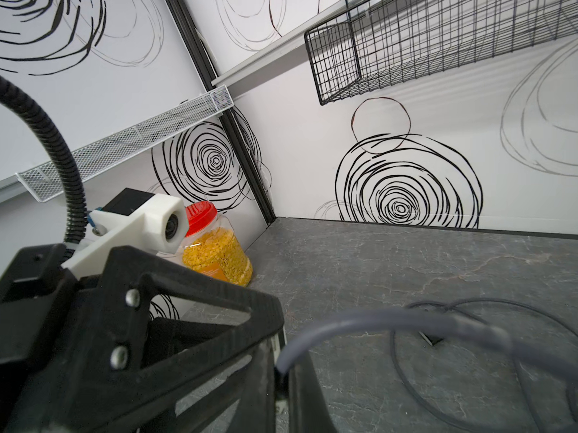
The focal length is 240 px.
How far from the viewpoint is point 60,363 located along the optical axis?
0.241 ft

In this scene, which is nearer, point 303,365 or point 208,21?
point 303,365

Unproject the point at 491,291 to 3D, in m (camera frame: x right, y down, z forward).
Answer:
(0.302, 0.104, 0.372)

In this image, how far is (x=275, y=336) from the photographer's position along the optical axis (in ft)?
0.355

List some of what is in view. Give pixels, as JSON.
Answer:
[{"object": "grey charging cable", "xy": [392, 319]}]

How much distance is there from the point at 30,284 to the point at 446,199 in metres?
0.609

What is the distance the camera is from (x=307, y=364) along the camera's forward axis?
0.261 ft

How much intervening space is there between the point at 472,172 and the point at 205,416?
548 mm

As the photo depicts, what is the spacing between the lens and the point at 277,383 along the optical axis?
78mm

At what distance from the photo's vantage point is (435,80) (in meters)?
0.430

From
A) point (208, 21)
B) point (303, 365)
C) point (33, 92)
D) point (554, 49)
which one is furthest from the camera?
point (208, 21)

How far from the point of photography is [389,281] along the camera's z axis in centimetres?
45.1

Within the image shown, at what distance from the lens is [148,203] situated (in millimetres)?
161

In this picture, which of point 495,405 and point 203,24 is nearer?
point 495,405

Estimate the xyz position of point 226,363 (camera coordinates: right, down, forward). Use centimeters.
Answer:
(-2.4, 5.3, 9.3)

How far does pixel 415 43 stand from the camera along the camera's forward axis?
0.394 meters

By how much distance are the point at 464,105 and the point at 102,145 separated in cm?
66.9

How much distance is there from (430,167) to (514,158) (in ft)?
0.409
